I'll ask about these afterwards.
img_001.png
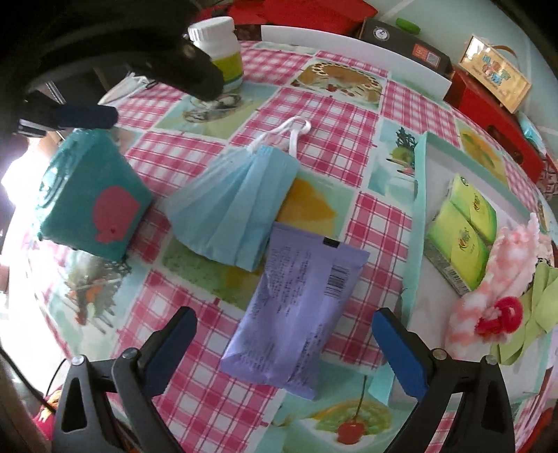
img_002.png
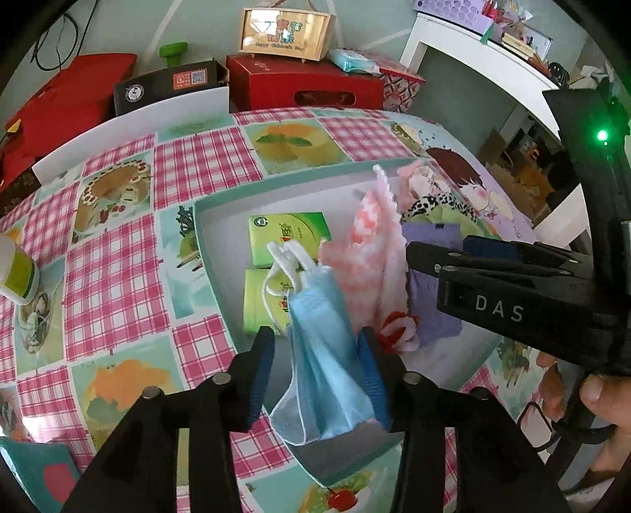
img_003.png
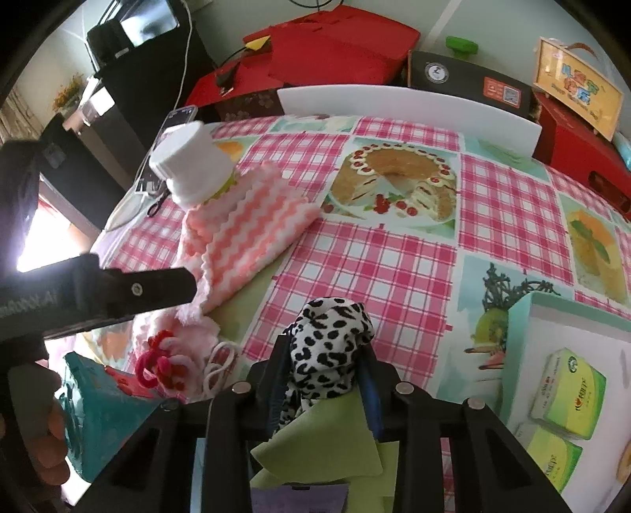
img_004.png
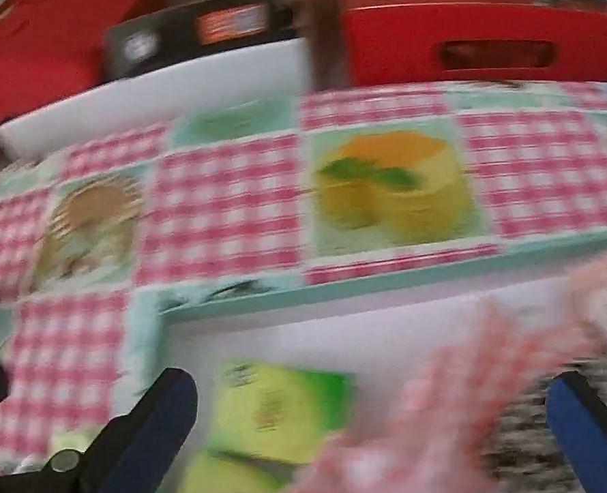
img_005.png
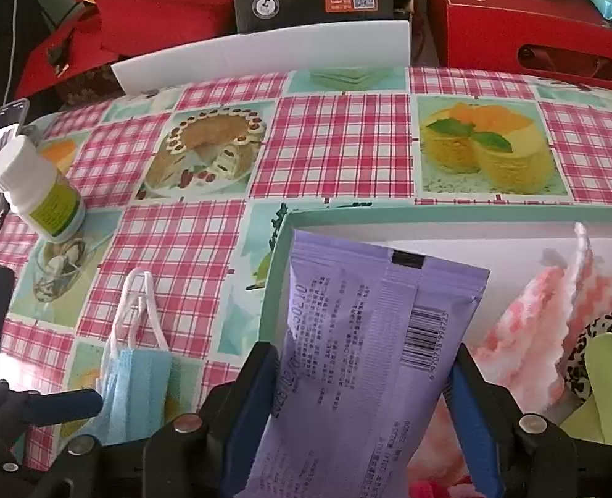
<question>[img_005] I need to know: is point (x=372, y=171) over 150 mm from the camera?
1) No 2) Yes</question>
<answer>2</answer>
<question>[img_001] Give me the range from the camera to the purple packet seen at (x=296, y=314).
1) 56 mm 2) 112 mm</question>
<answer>2</answer>
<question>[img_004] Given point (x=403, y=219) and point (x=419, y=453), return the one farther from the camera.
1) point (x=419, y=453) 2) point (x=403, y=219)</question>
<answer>2</answer>
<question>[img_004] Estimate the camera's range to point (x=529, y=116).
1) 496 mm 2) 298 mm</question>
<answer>2</answer>
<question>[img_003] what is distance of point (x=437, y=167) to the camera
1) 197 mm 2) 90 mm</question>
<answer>1</answer>
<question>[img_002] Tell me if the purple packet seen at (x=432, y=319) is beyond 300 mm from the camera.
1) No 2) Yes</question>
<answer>1</answer>
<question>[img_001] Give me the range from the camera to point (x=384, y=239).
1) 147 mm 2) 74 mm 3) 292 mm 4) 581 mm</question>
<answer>1</answer>
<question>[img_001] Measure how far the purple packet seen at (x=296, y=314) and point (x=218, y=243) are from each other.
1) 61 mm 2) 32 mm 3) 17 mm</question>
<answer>1</answer>
